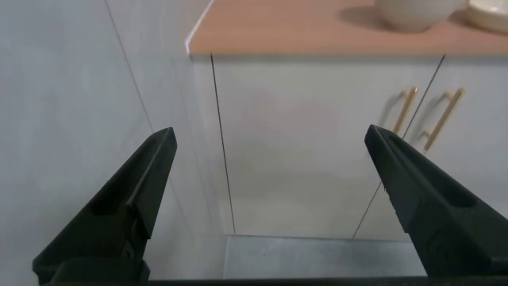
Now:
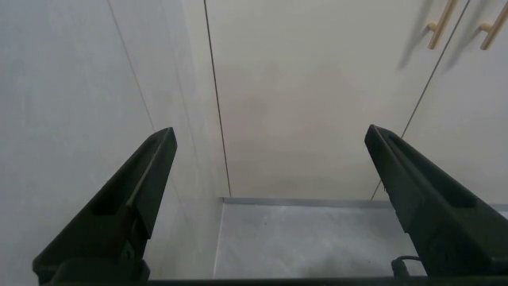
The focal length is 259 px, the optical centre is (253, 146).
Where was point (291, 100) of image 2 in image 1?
[284, 173]
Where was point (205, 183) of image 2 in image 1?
[216, 230]
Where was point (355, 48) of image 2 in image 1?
[332, 143]
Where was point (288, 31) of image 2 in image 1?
[281, 134]
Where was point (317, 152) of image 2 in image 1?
[306, 205]
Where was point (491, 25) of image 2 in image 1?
[430, 133]
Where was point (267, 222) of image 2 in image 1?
[265, 253]
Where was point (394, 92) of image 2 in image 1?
[365, 169]
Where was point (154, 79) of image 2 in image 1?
[187, 190]
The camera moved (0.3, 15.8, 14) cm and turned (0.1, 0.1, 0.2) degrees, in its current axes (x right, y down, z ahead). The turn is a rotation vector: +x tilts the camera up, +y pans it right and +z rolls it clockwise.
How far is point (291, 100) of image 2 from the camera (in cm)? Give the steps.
Match in image 1: (284, 173)
Lens distortion: small
With the camera's turn undone = (284, 173) rotated by (-0.1, -0.1, -0.2) degrees = (284, 173)
Parallax in y = 173 - 100 = 73 px
Pixels from centre = 173 - 146 = 27 px
Depth = (focal length * move down - pixels from centre * move ahead) / parallax = (259 * 15.8 - 27 * 14) / 73 = (4092.2 - 378) / 73 = 3714.2 / 73 = 50.9 cm
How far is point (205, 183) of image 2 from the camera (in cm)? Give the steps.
Match in image 1: (216, 230)
Lens distortion: small
With the camera's turn undone = (216, 230) rotated by (-0.1, -0.1, -0.2) degrees = (216, 231)
Parallax in y = 231 - 183 = 48 px
Pixels from centre = 231 - 146 = 85 px
Depth = (focal length * move down - pixels from centre * move ahead) / parallax = (259 * 15.8 - 85 * 14) / 48 = (4092.2 - 1190) / 48 = 2902.2 / 48 = 60.5 cm
